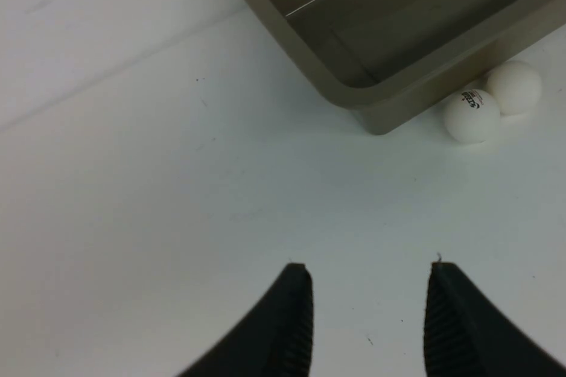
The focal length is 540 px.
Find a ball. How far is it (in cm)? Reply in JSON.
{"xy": [513, 85], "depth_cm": 39.5}
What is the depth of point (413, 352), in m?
0.34
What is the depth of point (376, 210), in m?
0.39
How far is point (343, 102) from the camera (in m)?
0.34
